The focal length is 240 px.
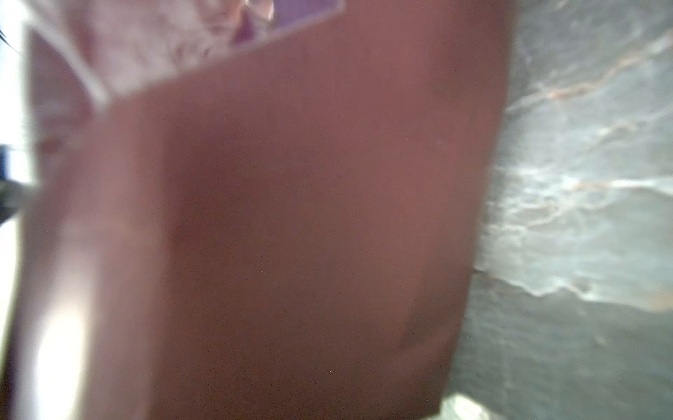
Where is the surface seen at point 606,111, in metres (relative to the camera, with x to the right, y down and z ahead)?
(0.058, -0.019, 0.049)

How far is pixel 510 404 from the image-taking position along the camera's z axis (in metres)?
0.055

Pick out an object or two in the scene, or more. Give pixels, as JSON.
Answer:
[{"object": "paper", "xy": [291, 218]}]

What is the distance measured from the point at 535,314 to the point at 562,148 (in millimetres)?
36

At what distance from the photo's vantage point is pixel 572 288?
50 mm

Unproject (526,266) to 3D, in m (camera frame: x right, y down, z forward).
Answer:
(0.047, 0.013, 0.056)

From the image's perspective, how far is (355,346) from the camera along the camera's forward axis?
62 millimetres

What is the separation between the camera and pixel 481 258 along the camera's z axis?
64 millimetres

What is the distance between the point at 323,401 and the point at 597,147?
0.082 metres

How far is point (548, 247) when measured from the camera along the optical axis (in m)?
0.053

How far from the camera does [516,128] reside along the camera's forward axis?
61 millimetres

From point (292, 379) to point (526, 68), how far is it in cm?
9.6

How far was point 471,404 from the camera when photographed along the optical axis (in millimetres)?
61

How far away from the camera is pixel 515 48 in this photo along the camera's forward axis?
0.211 feet
